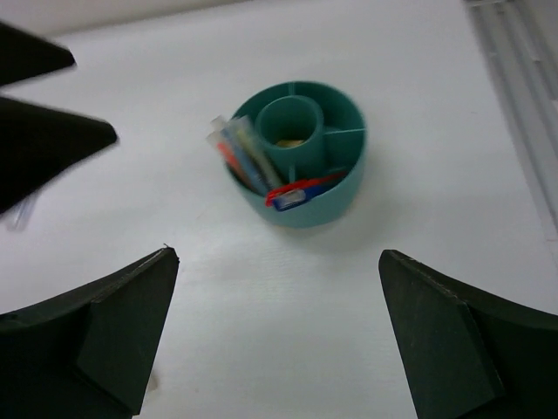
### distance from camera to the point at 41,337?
0.066 metres.

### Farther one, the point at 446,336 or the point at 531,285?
The point at 531,285.

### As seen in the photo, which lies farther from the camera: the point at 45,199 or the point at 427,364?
The point at 45,199.

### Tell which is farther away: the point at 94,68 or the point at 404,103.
The point at 94,68.

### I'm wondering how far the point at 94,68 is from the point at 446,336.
0.676 metres.

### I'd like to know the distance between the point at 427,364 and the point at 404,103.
0.411 metres.

